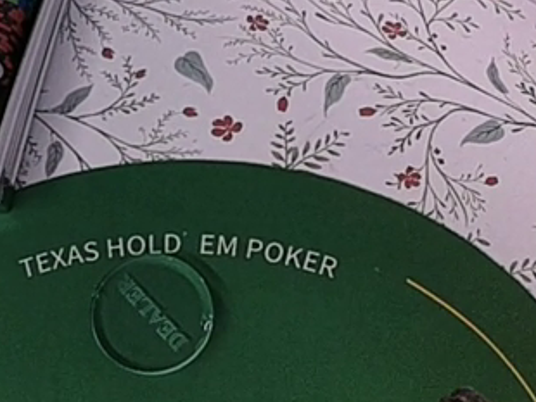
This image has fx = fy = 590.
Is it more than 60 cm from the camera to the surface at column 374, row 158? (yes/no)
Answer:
No.
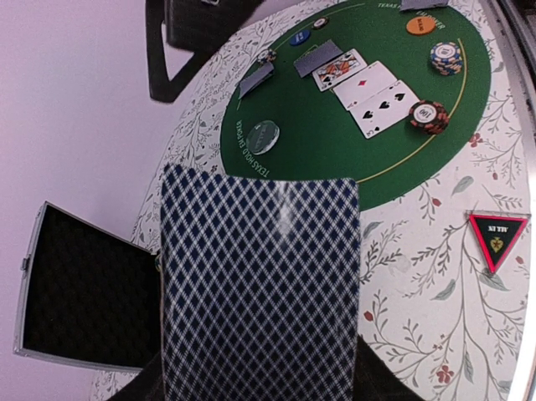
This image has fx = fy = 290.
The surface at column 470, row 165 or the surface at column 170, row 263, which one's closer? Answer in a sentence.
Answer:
The surface at column 170, row 263 sits closer.
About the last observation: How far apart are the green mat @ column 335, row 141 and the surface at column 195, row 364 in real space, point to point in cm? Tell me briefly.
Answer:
Best guess: 33.9 cm.
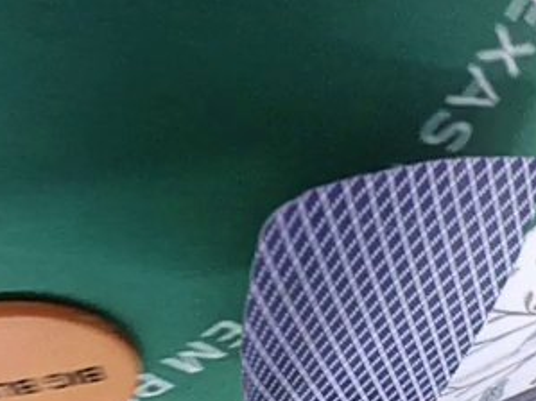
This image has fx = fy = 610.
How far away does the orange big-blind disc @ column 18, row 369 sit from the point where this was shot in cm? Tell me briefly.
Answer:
11.1 cm.
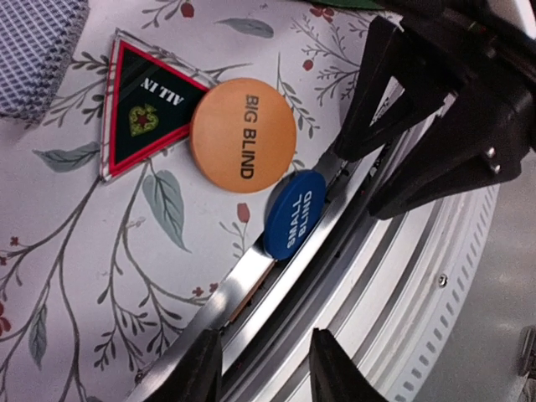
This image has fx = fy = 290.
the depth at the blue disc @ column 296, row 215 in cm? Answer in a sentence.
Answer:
It's roughly 13.5 cm from the lens.
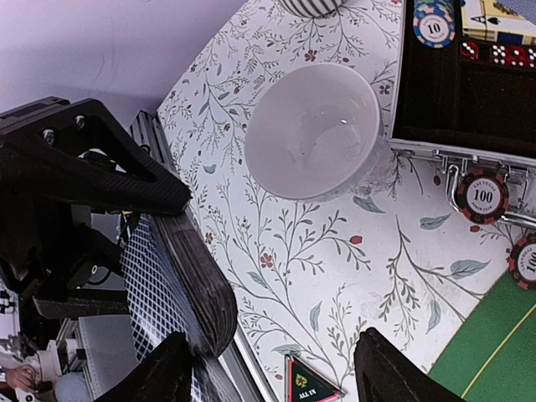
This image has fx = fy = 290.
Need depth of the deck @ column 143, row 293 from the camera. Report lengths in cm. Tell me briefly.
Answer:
About 10.4 cm.
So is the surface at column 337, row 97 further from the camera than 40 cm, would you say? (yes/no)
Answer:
No.
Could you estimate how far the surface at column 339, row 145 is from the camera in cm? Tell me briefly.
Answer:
Close to 23.3 cm.
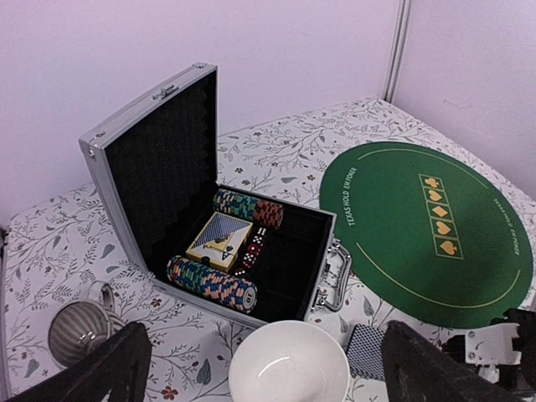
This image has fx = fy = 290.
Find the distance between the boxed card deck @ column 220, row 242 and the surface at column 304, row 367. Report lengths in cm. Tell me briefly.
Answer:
Roughly 20.3 cm.
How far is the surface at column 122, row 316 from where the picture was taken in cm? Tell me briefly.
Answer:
32.9 cm.
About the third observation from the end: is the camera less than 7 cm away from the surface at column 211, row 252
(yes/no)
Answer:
No.
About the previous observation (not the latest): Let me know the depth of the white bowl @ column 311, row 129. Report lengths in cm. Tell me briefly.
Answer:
Somewhere near 24.9 cm.
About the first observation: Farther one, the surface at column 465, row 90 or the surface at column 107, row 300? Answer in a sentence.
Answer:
The surface at column 465, row 90 sits farther back.
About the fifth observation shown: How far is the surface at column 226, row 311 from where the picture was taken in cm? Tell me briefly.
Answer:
8.4 cm, roughly.
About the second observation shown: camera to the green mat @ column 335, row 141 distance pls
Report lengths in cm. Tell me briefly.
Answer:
Depth: 36.2 cm.
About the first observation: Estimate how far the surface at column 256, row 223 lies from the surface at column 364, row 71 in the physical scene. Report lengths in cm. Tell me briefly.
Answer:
About 12.0 cm.
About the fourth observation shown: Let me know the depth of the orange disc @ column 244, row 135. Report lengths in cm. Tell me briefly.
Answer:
Estimated at 11.3 cm.
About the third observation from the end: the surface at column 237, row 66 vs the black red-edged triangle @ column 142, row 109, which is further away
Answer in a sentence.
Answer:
It would be the surface at column 237, row 66.
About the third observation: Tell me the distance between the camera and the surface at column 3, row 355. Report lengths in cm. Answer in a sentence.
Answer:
It's 10.7 cm away.
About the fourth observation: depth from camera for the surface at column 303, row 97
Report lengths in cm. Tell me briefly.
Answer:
13.8 cm.
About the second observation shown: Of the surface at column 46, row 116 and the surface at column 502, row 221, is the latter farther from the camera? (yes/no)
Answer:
No.
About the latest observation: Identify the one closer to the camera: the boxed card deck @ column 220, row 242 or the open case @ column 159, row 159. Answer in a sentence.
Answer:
The closer one is the open case.
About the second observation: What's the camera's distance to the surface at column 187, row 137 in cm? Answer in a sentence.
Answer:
I'd say 63.0 cm.
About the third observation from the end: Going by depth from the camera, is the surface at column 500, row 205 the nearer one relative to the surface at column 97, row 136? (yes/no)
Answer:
No.
